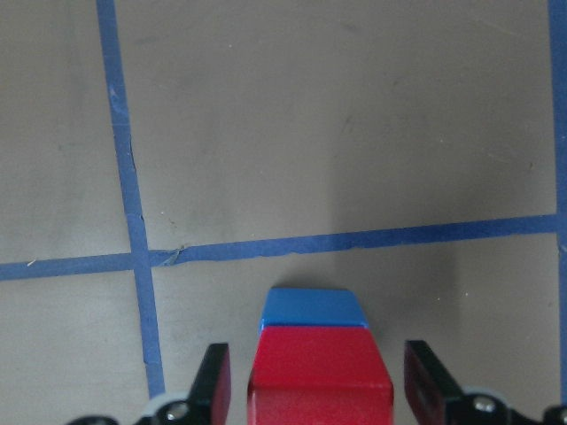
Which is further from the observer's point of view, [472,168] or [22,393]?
[22,393]

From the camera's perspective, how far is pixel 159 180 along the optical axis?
0.231 m

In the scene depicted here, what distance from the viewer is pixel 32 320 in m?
0.242

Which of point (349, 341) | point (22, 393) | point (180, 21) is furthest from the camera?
point (22, 393)

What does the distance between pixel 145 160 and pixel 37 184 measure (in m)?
0.064

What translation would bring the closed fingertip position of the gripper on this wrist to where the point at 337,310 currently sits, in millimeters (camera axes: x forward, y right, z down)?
(39, 13, -10)

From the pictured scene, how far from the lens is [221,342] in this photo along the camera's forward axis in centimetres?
23.9

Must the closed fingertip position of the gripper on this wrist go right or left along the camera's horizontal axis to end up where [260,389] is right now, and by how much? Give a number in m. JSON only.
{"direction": "left", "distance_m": 0.020}

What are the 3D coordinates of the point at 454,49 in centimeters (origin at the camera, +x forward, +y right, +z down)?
(21.7, 8.9, -8.6)

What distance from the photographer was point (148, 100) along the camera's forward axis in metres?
0.226

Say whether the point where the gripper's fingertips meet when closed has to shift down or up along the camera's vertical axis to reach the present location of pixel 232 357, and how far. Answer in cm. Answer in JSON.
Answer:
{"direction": "down", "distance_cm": 2.6}

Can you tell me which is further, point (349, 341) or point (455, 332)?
point (455, 332)

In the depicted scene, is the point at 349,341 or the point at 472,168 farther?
the point at 472,168

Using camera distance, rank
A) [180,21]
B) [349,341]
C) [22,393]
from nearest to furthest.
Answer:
1. [349,341]
2. [180,21]
3. [22,393]

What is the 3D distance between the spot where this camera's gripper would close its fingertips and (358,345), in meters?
0.018

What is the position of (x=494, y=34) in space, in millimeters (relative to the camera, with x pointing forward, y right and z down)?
(215, 110, -94)

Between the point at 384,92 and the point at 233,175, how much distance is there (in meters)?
0.093

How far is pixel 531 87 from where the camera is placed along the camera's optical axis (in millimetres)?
217

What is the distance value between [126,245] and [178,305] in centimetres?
4.6

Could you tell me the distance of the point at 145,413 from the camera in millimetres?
242

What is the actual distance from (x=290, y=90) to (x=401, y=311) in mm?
137

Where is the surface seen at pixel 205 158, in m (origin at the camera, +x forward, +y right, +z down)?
(0.228, -0.044, -0.030)

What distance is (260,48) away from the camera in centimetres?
22.1

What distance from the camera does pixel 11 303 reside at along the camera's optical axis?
0.242m

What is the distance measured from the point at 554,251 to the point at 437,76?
11.6cm

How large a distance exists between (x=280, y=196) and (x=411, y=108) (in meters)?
0.085

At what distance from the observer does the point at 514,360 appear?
0.764 feet
